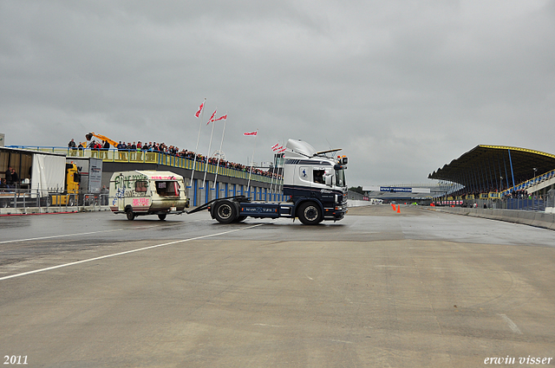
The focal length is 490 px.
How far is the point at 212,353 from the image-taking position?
4199 millimetres

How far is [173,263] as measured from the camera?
9344 millimetres

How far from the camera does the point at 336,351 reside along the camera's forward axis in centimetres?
430

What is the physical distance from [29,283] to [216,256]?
4.10 m

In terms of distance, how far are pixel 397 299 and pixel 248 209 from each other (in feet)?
58.2

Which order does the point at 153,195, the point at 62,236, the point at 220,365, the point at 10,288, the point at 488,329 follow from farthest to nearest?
the point at 153,195 > the point at 62,236 > the point at 10,288 > the point at 488,329 > the point at 220,365

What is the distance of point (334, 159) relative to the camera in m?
23.5

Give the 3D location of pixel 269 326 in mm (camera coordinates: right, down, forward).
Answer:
(-84, 1465, 5043)

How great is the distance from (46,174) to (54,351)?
3227 cm

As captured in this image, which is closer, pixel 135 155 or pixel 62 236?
pixel 62 236

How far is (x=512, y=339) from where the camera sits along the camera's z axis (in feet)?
15.3

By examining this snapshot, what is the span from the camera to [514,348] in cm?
441

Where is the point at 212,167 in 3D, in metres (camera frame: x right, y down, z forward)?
(-7.94, -2.00, 59.72)

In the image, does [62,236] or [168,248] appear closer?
[168,248]

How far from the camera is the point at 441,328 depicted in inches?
199

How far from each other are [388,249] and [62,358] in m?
9.23

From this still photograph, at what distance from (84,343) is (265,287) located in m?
3.07

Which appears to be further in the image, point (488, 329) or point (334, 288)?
point (334, 288)

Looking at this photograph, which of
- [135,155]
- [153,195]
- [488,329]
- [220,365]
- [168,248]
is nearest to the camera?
[220,365]

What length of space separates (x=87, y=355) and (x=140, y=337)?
0.58 metres

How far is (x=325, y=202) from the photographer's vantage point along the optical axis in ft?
74.9

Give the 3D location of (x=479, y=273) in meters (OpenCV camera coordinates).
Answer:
(3.54, 1.57, 8.64)

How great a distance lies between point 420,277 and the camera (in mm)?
8094
